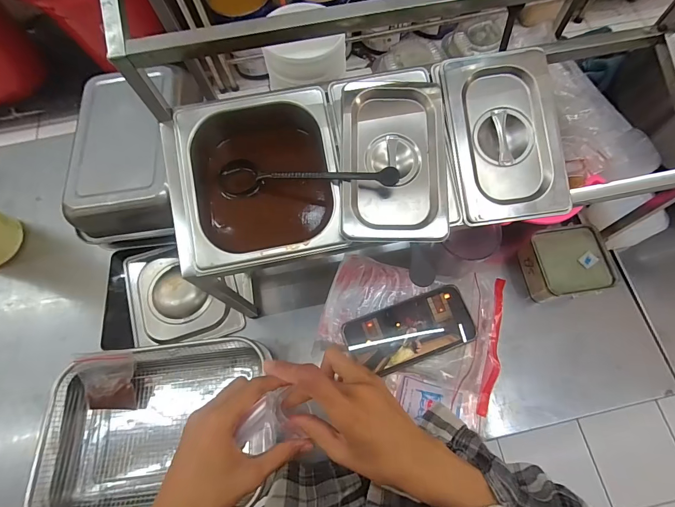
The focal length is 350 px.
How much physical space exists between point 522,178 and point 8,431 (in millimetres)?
792

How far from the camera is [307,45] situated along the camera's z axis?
20.53 inches

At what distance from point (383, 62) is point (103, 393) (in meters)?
0.680

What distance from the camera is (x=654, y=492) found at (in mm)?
1133

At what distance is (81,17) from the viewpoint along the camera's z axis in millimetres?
1488

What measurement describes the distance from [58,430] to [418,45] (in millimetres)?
812

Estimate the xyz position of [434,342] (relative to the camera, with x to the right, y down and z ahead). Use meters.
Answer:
(0.130, 0.117, 0.457)

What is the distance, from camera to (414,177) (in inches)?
14.09

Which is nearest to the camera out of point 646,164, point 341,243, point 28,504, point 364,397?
point 364,397

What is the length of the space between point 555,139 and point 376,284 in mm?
274

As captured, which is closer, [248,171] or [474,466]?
[474,466]

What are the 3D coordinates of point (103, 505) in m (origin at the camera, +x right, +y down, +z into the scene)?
(-0.308, 0.333, 0.484)

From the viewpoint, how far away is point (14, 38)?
1662 millimetres

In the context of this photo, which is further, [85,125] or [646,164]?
[85,125]

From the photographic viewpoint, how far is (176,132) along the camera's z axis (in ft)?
1.228

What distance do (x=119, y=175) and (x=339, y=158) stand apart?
36.8 centimetres

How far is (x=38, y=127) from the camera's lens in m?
1.950

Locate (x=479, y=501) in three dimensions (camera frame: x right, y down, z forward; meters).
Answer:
(0.115, 0.199, 0.281)

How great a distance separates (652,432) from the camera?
1.176 metres

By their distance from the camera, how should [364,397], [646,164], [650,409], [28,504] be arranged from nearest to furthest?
[364,397] < [28,504] < [646,164] < [650,409]

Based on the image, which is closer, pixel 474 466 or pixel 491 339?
pixel 474 466

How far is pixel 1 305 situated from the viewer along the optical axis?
605 mm

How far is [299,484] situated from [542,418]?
361mm
